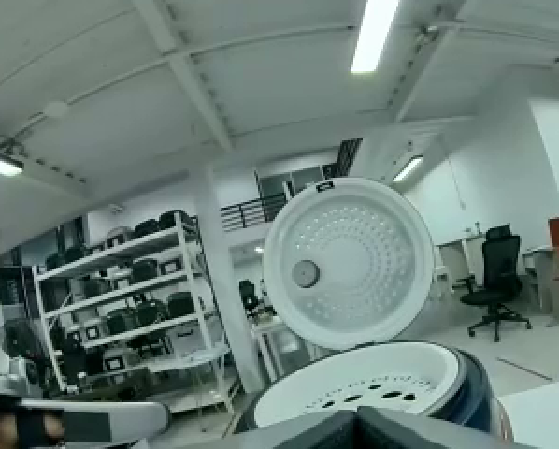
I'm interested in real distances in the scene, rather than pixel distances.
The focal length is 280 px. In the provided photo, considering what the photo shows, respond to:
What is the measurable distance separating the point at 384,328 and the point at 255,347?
296.5 cm

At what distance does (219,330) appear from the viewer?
3.045 m

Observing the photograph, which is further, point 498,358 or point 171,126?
point 171,126

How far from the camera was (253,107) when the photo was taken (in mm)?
2961

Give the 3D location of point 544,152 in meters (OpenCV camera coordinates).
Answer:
(2.684, -0.889, 2.133)

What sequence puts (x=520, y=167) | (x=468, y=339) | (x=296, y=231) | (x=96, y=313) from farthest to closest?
(x=96, y=313) > (x=520, y=167) > (x=468, y=339) > (x=296, y=231)

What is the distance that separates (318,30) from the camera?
2052 millimetres

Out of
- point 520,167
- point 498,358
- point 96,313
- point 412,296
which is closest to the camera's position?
point 412,296

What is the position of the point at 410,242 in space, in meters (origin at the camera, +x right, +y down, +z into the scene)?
(0.193, 0.023, 0.391)

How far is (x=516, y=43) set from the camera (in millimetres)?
2042

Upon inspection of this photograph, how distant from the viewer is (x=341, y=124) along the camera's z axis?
3.337 meters

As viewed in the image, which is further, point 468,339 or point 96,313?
point 96,313

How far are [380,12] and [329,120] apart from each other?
6.318 feet

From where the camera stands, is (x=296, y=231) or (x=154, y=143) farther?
(x=154, y=143)

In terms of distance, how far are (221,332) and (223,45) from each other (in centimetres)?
270.3

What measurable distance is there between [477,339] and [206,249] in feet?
9.832

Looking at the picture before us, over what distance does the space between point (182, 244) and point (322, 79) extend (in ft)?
6.762

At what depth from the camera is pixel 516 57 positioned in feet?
7.298

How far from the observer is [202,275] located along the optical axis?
10.126ft

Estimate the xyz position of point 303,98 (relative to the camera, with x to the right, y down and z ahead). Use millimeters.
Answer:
(213, -1335, 2944)

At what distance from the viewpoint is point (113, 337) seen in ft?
8.963

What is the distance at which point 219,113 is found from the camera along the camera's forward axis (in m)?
2.939

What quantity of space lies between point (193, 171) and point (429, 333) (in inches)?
128.66
